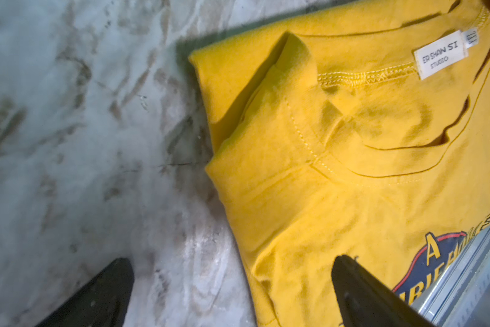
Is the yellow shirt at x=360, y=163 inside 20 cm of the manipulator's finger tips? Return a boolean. true
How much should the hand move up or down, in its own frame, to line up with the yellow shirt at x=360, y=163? 2.2 cm up
